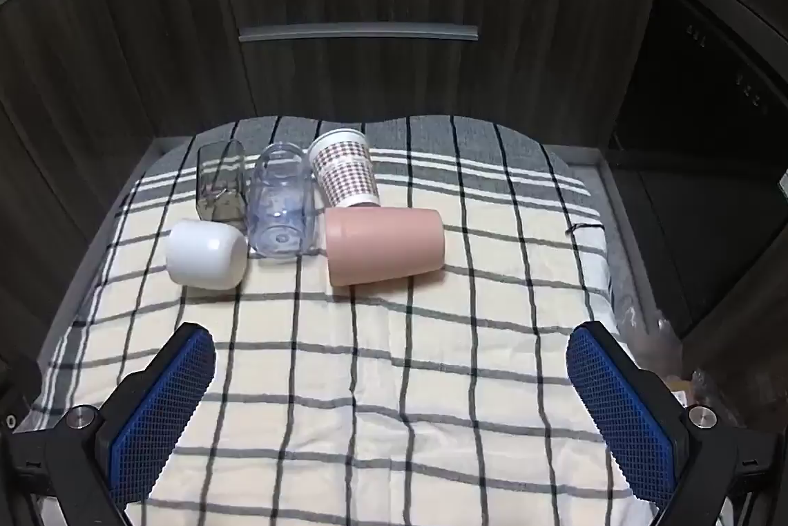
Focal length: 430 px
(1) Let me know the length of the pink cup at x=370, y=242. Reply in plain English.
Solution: About 103 mm, I think.
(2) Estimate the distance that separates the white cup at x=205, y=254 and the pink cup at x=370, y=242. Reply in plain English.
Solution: Just about 152 mm.
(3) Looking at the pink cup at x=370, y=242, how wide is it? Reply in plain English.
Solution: Looks like 64 mm.
